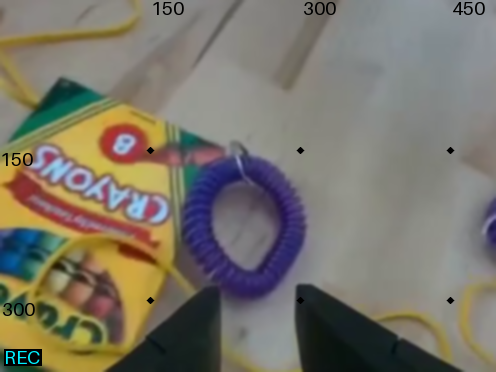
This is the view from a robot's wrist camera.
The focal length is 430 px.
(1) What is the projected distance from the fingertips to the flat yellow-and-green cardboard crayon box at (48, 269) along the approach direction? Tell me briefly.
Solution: About 0.8 inches along the axis.
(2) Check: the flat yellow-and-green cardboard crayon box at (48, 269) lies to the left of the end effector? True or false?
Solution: True.
